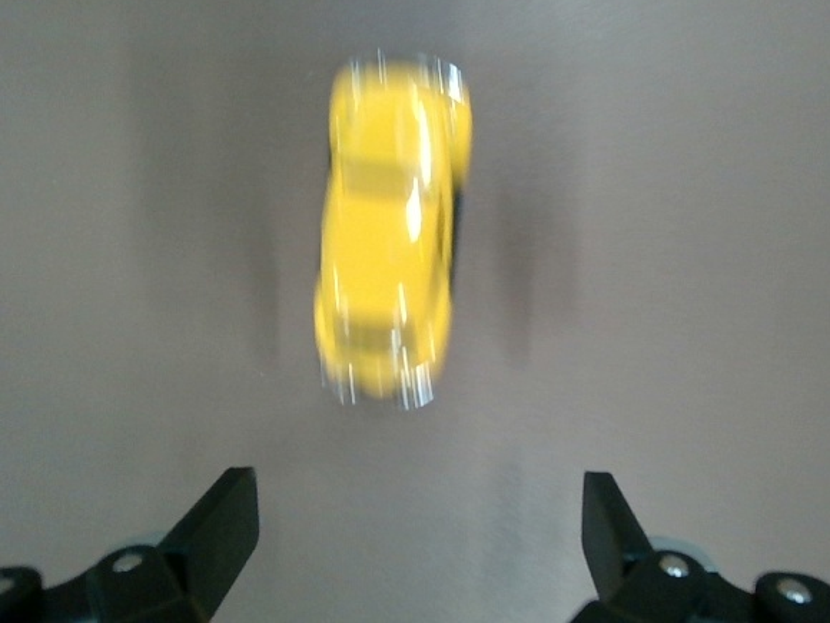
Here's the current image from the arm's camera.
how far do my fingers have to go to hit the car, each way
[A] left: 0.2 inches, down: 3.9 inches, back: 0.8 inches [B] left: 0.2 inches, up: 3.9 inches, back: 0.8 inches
B
